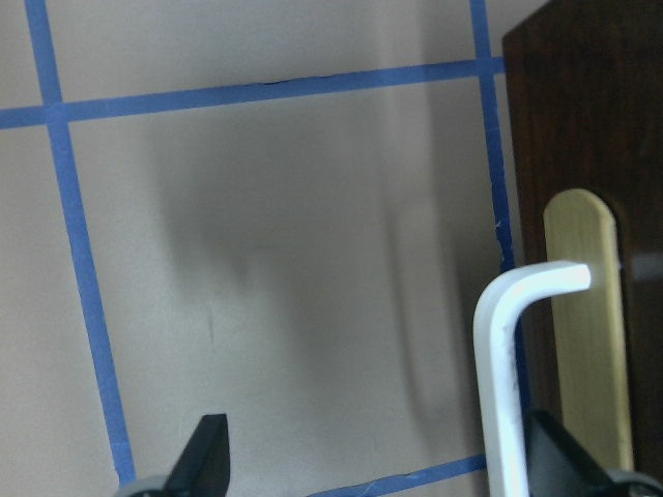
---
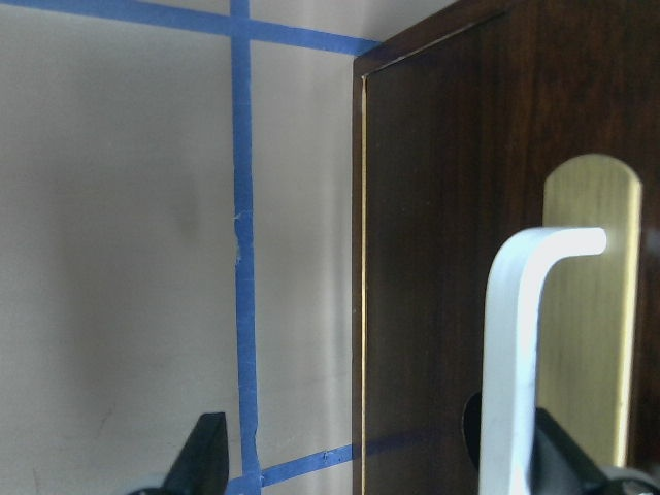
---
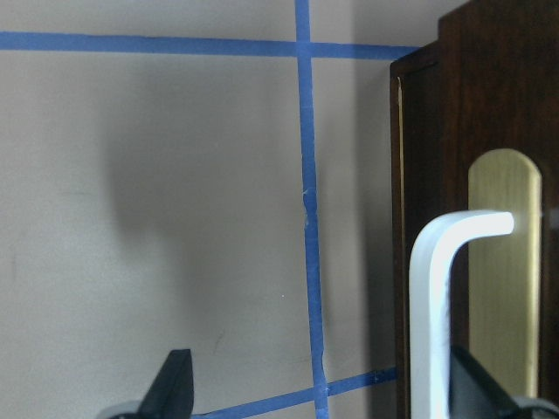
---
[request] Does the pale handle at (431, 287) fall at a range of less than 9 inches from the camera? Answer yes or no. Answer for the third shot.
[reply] yes
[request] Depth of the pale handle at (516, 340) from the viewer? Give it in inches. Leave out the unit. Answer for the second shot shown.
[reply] 5.2
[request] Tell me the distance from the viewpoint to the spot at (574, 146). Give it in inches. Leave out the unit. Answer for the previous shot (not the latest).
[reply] 6.1
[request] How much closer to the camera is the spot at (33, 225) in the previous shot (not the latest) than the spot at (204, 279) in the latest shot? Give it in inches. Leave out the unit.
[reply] 2.4
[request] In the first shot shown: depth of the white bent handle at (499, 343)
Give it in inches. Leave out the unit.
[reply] 7.3
